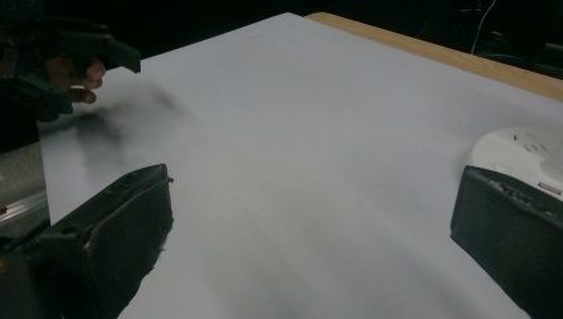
Measured from the camera, is the spot at (x=64, y=192) farther than the spot at (x=428, y=215)? Write 1 for yes and 0 for no.

1

At what distance from the camera does the spot at (x=64, y=149) appear?

337mm

What depth would a depth sensor at the camera report for the spot at (x=13, y=93)?

238mm

Going by depth from the camera, is the spot at (x=19, y=88) the nearer one relative to the spot at (x=345, y=95)? Write 1 for yes and 0 for no.

1

What is the distance between the spot at (x=64, y=192) and the spot at (x=428, y=215), measured point to point?

340mm

Could you check if the spot at (x=84, y=141) is closer to the camera than 200mm? Write 1 for yes and 0 for no.

0

